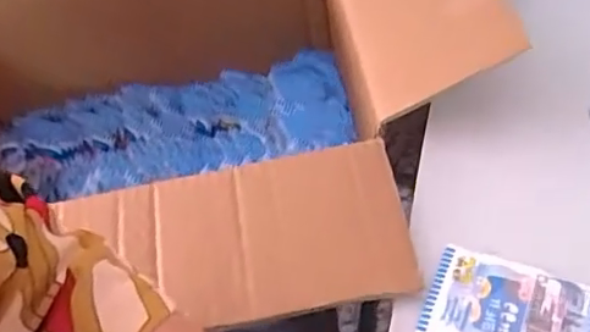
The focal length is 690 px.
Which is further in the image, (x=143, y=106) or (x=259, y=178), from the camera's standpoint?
(x=143, y=106)

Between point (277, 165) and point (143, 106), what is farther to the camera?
point (143, 106)

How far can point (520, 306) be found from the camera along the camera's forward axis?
0.417 m

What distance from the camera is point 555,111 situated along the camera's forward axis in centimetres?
52.2

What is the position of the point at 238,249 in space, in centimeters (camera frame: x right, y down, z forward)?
(-3.7, 5.6, 46.8)

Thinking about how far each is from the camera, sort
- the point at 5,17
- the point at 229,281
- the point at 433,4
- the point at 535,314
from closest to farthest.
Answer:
the point at 535,314, the point at 229,281, the point at 433,4, the point at 5,17

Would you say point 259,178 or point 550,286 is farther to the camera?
point 259,178

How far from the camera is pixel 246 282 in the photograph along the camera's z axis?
450 millimetres

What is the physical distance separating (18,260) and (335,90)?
47.9cm

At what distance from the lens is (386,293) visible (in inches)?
16.93

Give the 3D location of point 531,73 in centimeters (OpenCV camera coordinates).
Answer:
(19.0, -7.4, 54.0)

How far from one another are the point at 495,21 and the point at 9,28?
0.461m

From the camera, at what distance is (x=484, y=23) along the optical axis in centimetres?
53.4

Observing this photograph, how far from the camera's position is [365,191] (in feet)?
1.548

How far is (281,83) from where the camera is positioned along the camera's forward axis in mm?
768

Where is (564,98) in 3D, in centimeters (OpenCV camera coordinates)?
(21.2, -5.3, 52.6)

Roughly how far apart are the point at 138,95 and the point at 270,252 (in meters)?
0.370

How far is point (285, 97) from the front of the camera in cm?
76.2

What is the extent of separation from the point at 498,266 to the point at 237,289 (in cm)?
17.0

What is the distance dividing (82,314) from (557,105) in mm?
381

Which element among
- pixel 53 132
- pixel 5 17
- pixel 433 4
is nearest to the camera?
pixel 433 4

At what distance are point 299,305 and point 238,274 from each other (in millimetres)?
51

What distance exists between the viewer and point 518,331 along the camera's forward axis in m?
0.409
